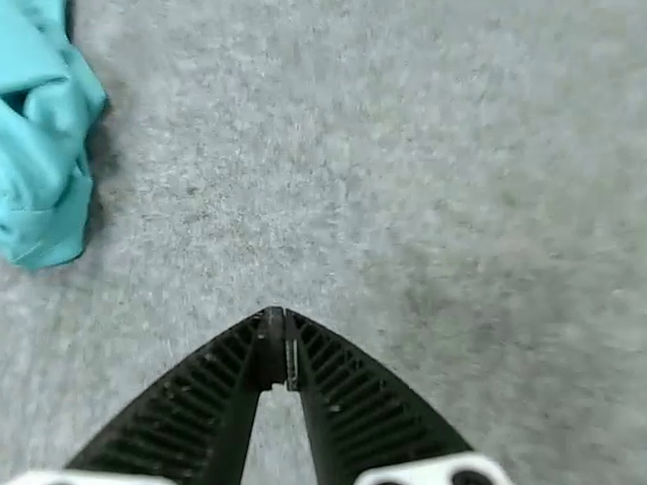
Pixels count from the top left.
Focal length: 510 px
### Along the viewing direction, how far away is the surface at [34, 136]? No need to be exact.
20 cm

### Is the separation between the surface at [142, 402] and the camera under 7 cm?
No

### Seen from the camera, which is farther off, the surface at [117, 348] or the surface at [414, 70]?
The surface at [414, 70]

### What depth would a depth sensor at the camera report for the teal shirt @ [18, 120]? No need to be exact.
20 cm

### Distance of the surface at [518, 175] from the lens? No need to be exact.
25 cm

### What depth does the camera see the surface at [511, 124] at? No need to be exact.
26 cm

